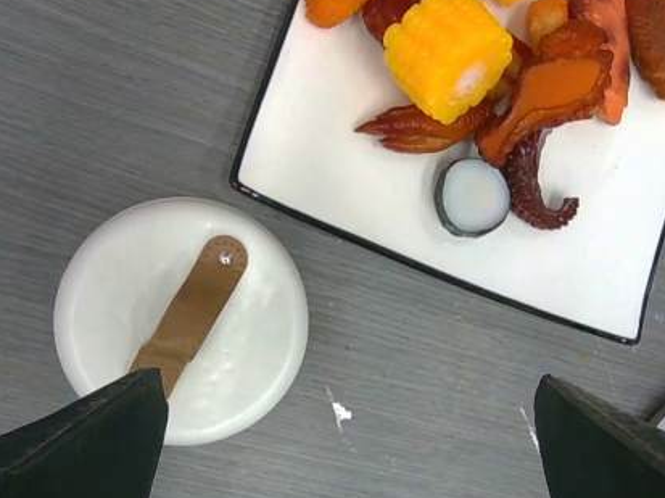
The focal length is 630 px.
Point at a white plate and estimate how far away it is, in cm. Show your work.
Position in the image: (126, 271)
Edges: (72, 257), (294, 376)
Size in pixels = √((294 - 72)² + (376 - 257)²) = 252 px
Actual size ≈ 10.4 cm
Distance from the camera = focal length × actual size / size in pixels = 630 × 10.4 / 252 = 26.0 cm
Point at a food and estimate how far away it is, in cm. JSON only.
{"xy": [659, 33], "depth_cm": 30.3}
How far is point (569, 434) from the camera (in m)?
0.125
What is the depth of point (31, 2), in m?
0.261
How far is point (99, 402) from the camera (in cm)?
11.8
